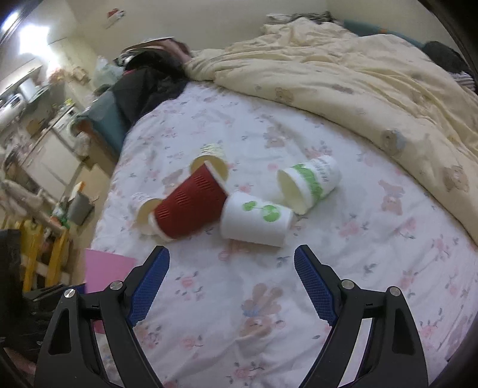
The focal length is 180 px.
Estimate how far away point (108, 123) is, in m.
0.489
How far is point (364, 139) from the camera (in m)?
0.284
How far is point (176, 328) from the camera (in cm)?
20.8
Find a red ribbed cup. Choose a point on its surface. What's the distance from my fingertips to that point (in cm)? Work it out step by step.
Where the fingertips would meet: at (233, 249), depth ≈ 12.9 cm
Red ribbed cup: at (194, 205), depth ≈ 25.6 cm
Ahead = object depth - fingertip depth = 25.6 - 12.9 = 12.7 cm
Right of the fingertips ≈ -5.2 cm
Down from the fingertips ≈ -2.7 cm
Straight-line distance = √(ahead² + right² + down²) = √(12.7² + (-5.2)² + (-2.7)²) = 14.0 cm
